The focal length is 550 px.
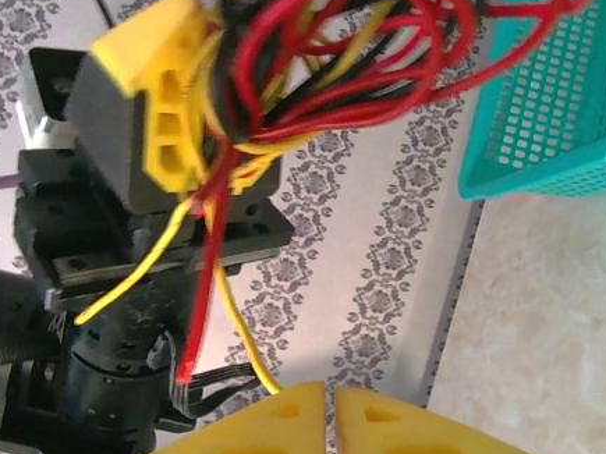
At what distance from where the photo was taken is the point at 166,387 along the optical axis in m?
0.252

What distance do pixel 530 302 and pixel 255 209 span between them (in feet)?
1.295

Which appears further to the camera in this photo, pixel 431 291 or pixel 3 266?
pixel 431 291

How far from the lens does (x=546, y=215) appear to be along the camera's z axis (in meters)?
0.539

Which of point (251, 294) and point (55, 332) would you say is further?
point (251, 294)

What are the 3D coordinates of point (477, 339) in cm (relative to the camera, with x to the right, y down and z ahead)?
(18.9, 12.2, 59.2)

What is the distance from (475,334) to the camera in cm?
59.7

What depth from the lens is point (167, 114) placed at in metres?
0.173

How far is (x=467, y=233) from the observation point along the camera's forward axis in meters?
0.752

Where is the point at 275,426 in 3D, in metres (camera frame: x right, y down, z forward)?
(-0.004, 0.028, 0.077)

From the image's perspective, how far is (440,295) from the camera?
0.744 meters

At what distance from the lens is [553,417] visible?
437 mm

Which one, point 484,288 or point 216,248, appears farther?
point 484,288

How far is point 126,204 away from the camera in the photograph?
17.4cm

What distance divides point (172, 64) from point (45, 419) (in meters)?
0.183

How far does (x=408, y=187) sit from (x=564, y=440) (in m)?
0.398

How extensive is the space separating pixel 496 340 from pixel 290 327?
0.260 m

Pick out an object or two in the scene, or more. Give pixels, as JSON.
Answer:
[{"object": "yellow strand", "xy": [244, 336]}]
